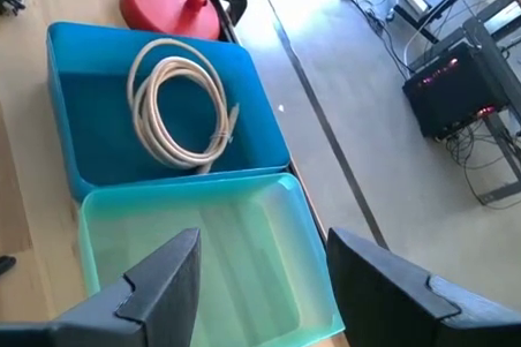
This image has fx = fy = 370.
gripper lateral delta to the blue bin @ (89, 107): 176 mm left
